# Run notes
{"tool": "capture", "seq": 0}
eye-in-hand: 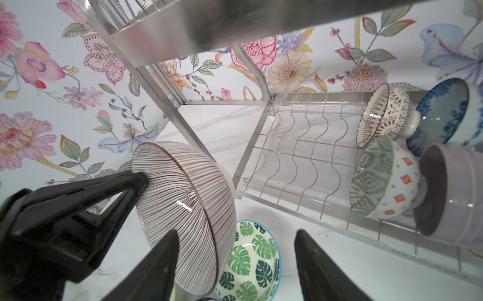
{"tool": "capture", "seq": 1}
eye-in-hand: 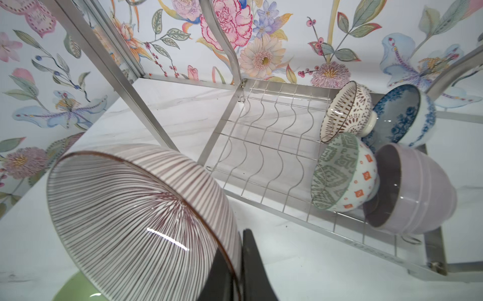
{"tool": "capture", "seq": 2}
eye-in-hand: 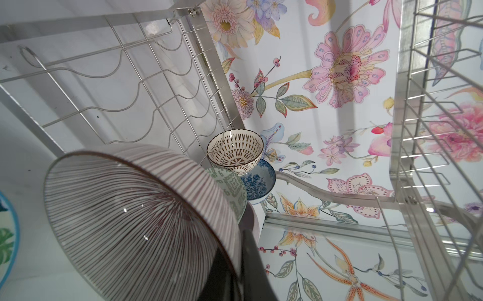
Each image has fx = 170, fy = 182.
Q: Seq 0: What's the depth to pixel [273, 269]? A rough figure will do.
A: about 28 centimeters
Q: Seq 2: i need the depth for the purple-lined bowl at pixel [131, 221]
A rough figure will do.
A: about 11 centimeters
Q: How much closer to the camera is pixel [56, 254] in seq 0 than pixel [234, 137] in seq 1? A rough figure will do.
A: 31 centimeters
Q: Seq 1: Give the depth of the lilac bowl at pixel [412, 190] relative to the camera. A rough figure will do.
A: about 18 centimeters
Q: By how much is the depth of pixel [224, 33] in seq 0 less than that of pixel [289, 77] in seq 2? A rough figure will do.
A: 30 centimeters
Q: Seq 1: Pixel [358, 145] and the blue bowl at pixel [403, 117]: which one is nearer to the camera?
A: pixel [358, 145]
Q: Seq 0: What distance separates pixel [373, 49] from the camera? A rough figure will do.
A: about 38 centimeters
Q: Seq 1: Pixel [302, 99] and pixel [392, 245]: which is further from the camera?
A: pixel [302, 99]
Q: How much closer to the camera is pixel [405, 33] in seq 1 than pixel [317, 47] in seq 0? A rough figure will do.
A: 9 centimeters
